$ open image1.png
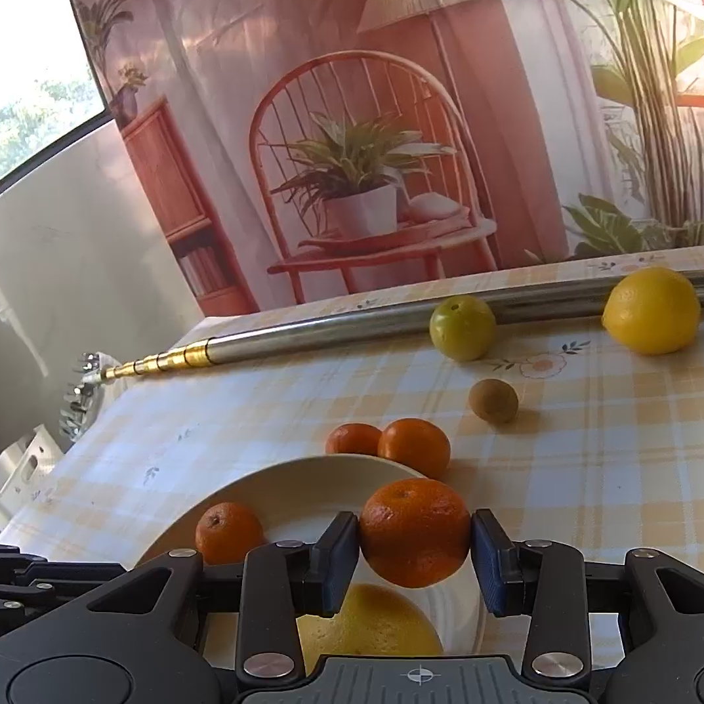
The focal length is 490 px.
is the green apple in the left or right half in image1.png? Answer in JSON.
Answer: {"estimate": "right"}
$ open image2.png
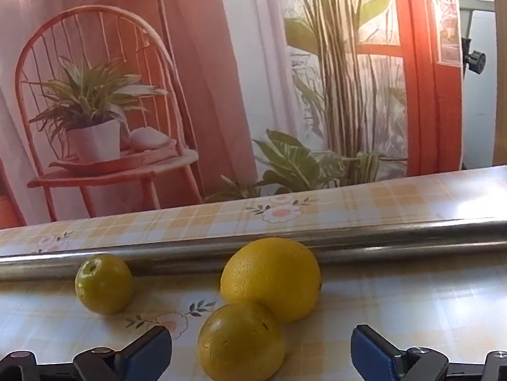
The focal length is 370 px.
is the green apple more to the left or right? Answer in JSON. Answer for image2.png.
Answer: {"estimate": "left"}
